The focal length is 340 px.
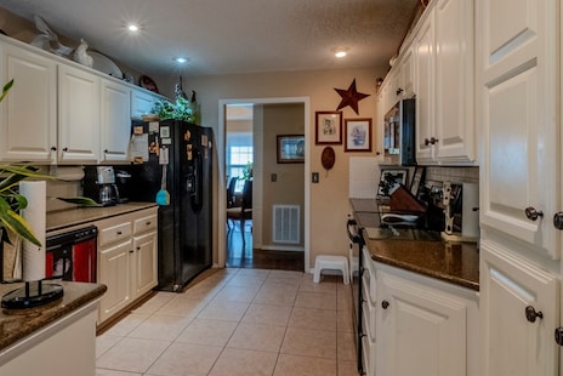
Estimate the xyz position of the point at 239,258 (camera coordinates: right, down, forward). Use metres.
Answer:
(-0.59, 0.97, 4.79)

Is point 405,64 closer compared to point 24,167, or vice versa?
point 24,167

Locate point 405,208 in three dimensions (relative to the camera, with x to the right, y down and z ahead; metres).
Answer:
(0.84, 0.13, 2.31)

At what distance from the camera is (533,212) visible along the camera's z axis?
30.3 inches

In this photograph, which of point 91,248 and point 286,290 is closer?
point 91,248

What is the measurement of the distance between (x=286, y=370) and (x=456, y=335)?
133 centimetres

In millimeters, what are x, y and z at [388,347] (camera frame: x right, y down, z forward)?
(456, 672, 1506)

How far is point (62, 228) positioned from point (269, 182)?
10.9ft

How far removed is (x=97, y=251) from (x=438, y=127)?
249 cm

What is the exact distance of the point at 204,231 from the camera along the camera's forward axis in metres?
4.05

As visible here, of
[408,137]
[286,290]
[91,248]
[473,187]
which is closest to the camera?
[473,187]

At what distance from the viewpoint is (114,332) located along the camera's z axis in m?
2.68

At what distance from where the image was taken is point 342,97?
3.91 metres

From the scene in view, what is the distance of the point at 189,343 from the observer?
2537 mm

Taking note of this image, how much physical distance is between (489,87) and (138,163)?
3.22m

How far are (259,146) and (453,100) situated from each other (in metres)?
4.02

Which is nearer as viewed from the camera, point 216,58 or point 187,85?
point 216,58

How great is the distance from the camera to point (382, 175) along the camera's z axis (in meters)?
3.86

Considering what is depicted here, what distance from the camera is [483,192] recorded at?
1073 millimetres

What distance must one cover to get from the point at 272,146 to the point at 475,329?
4.28 m

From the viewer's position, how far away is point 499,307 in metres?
0.98

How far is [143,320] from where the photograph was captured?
9.47 ft

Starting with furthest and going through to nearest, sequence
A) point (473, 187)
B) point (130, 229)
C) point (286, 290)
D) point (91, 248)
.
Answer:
point (286, 290), point (130, 229), point (91, 248), point (473, 187)
